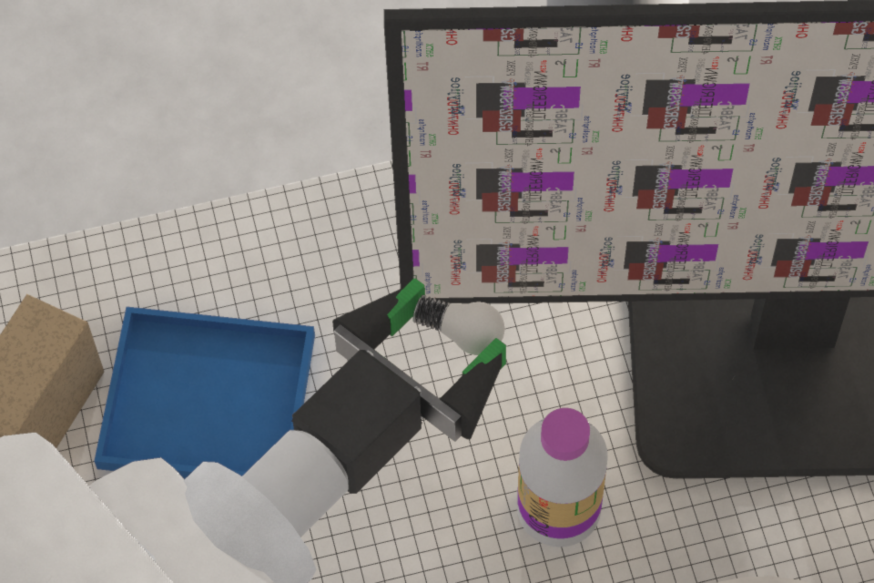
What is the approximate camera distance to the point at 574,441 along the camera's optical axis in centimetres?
142.9

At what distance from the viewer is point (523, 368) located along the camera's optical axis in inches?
62.70

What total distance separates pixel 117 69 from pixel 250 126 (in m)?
0.172

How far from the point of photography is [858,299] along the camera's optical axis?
1602 millimetres

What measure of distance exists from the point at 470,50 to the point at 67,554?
344mm

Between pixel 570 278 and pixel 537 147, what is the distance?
16.4cm

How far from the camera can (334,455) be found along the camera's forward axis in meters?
1.217

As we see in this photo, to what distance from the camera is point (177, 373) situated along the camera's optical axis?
5.221 feet

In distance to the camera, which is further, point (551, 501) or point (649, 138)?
point (551, 501)

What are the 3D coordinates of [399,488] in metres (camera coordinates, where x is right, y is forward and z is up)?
(-0.025, 1.554, -0.131)

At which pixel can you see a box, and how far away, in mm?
(45, 370), 1511 mm

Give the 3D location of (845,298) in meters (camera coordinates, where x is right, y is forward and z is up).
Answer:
(0.265, 1.520, -0.004)

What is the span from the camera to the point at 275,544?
3.855ft

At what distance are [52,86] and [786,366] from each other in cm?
129.4

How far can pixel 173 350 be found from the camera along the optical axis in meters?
1.599

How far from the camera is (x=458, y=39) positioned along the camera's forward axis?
4.019 feet

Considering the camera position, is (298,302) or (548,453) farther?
(298,302)

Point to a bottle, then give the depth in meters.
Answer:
(561, 478), 1.448 meters

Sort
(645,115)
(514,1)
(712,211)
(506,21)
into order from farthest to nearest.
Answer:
(514,1) > (712,211) > (645,115) > (506,21)
